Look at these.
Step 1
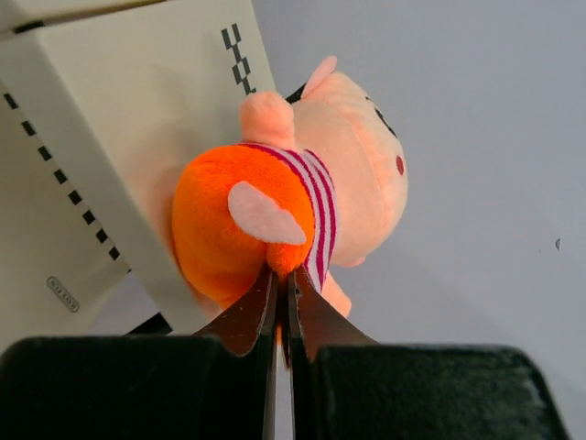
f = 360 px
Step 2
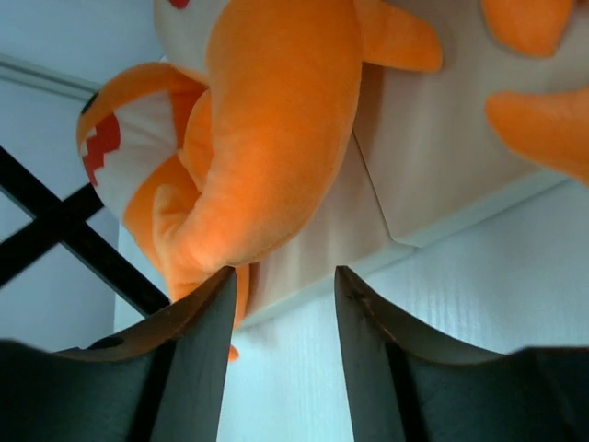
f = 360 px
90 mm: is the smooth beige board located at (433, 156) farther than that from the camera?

yes

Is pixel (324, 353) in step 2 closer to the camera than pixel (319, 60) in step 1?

yes

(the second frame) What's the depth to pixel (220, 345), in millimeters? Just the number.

113

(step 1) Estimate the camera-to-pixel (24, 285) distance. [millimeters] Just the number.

291

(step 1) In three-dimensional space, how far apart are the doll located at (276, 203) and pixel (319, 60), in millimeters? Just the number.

305

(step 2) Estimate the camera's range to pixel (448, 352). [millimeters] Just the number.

67

